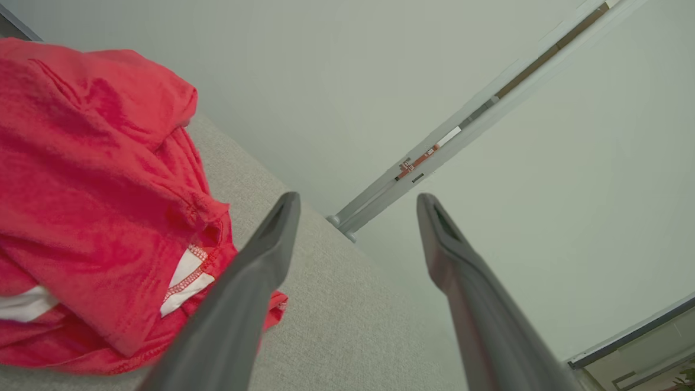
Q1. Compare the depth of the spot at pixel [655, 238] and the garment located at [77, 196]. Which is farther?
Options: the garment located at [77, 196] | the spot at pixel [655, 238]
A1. the spot at pixel [655, 238]

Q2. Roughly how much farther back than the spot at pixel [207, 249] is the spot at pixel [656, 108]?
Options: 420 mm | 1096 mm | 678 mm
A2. 420 mm

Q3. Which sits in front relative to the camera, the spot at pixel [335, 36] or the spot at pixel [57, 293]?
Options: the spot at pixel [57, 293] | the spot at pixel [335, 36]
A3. the spot at pixel [57, 293]

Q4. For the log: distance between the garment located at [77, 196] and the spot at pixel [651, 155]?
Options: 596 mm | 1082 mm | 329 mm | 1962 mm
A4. 1082 mm

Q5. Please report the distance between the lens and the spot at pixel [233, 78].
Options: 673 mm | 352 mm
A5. 673 mm

